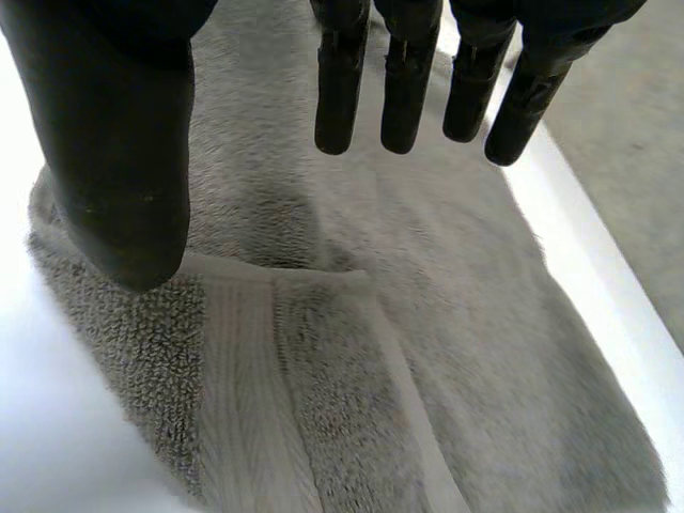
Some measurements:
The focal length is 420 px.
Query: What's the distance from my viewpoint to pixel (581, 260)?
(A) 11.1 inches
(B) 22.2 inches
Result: (B) 22.2 inches
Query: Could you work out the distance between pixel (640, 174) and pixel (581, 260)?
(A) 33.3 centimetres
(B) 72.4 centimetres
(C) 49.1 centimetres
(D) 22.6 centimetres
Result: (D) 22.6 centimetres
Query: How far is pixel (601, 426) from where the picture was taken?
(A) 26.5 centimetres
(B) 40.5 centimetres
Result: (A) 26.5 centimetres
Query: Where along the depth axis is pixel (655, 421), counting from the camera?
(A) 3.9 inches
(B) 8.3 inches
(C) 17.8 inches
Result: (C) 17.8 inches
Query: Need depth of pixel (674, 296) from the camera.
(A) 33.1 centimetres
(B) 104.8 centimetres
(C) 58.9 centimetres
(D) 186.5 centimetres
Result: (C) 58.9 centimetres
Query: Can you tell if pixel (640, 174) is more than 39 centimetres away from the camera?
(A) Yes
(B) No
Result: (A) Yes
